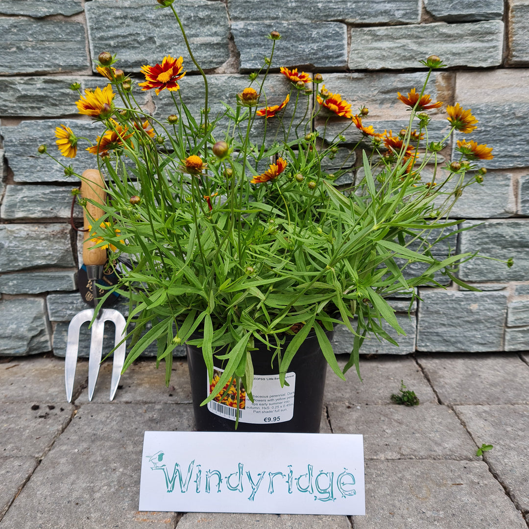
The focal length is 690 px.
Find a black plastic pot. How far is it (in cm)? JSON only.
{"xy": [272, 394], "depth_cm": 73.9}
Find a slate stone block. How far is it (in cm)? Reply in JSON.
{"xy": [426, 44], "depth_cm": 92.4}
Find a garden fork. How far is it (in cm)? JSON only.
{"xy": [86, 315], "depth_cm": 97.5}
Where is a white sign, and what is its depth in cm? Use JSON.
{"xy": [253, 473], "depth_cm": 71.6}
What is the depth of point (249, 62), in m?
0.93
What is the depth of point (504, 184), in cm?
97.0
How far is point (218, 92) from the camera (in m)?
0.94
